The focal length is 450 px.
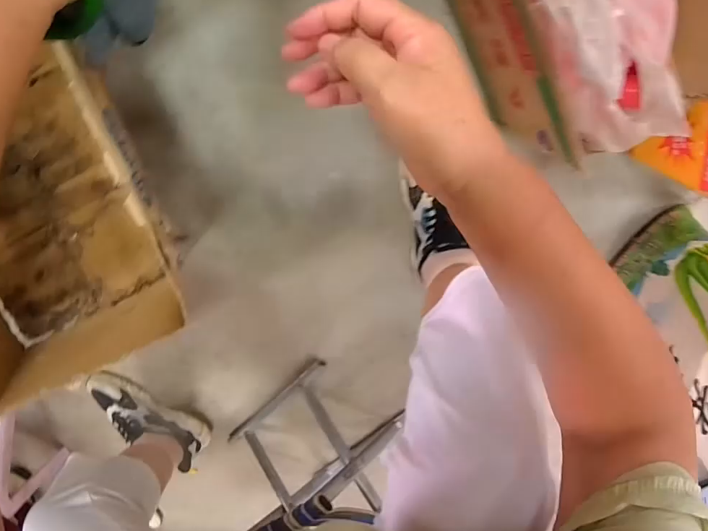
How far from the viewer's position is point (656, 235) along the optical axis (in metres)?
0.62

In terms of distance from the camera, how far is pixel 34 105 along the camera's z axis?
467 millimetres

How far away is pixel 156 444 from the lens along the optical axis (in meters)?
0.68

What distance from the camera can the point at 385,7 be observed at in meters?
0.21

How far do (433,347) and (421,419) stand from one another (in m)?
0.09

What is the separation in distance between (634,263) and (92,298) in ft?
2.81

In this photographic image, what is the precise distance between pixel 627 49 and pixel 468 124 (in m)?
0.23

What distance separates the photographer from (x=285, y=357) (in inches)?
29.53

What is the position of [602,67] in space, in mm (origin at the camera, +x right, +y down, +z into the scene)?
(192, -148, 275)

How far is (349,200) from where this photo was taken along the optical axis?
627 mm

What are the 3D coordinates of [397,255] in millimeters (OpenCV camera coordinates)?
(66, -16, 680)

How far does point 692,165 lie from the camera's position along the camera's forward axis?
448mm

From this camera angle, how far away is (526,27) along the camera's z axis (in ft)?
1.05

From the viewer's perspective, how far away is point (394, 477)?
324mm

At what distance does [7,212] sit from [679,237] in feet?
3.38

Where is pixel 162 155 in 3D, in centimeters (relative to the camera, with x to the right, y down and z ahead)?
(-26.5, -15.5, 56.7)
